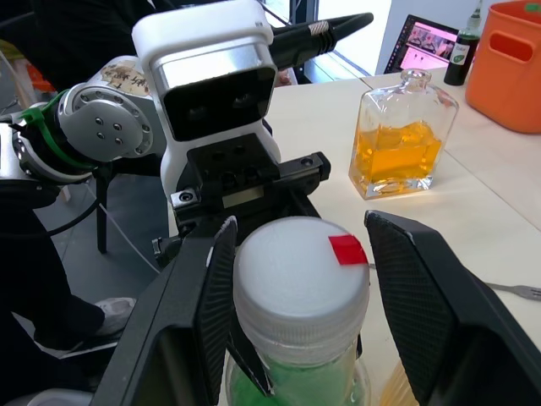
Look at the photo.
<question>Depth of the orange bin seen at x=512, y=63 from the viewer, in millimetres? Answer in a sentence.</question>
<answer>The z-distance from the camera to the orange bin seen at x=512, y=63 is 479 mm.</answer>
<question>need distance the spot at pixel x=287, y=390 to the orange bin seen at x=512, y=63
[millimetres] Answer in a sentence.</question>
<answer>The estimated distance from the orange bin seen at x=512, y=63 to the spot at pixel x=287, y=390 is 576 mm.</answer>
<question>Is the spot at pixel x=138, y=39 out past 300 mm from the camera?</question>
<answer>no</answer>
